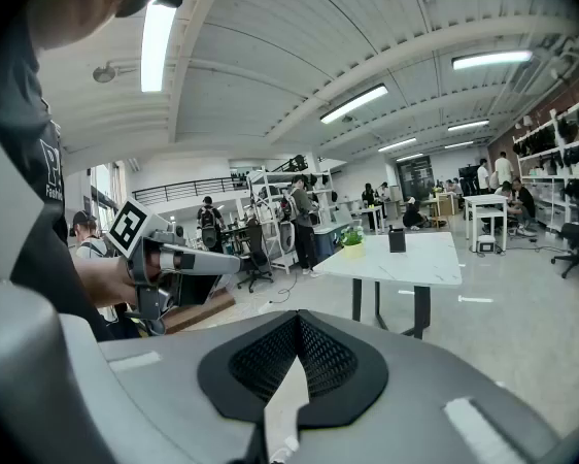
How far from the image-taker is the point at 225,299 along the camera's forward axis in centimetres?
211.8

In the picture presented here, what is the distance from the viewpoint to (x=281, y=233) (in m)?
2.67

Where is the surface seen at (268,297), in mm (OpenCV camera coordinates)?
(-310, 933, 2112)

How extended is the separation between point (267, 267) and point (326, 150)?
3731 mm

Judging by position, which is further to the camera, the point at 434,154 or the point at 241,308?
the point at 434,154

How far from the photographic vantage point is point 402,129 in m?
3.47

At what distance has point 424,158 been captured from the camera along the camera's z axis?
416.1 cm

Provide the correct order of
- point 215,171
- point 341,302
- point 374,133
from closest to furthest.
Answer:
point 341,302
point 374,133
point 215,171

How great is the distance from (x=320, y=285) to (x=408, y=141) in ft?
15.74

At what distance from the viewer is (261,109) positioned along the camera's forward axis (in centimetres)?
227.3

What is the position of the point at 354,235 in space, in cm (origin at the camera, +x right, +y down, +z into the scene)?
(38.2, 2.0, 85.9)

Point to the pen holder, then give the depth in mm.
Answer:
(397,240), 735 mm

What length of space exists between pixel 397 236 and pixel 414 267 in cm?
23.6

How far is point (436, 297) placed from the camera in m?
1.09

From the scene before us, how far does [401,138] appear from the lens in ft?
13.64

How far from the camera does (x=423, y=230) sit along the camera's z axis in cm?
310.3

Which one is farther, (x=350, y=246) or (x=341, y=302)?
(x=341, y=302)

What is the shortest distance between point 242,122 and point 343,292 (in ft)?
10.68
